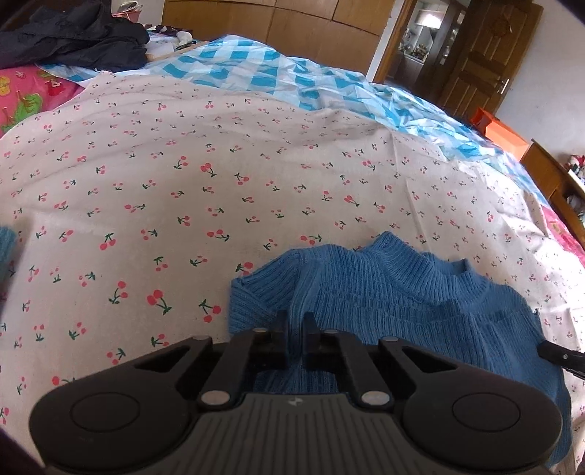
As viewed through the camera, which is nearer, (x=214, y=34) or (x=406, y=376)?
(x=406, y=376)

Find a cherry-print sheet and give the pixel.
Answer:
(219, 182)

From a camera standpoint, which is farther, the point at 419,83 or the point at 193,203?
the point at 419,83

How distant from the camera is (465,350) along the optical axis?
0.155 meters

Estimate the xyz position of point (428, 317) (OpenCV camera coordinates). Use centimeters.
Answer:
(10.2, 4.9, 18.7)

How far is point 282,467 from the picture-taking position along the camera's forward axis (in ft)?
0.129

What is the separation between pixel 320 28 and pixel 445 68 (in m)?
1.775

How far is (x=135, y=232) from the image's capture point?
19.1 cm

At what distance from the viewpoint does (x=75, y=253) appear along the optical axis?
16.0cm

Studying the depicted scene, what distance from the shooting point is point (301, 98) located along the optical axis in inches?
19.93

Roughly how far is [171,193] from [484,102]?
2844 mm

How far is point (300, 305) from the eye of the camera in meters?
0.163

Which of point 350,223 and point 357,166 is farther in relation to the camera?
point 357,166

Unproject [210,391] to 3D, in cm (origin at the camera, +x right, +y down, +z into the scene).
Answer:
(-2.2, 3.5, 6.1)

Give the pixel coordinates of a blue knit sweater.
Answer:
(402, 303)

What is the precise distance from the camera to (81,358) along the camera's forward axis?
0.120m

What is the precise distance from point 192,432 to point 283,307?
0.124m

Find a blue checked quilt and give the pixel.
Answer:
[292, 80]

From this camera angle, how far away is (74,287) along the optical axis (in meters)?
0.146

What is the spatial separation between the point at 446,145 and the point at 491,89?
221.4 centimetres
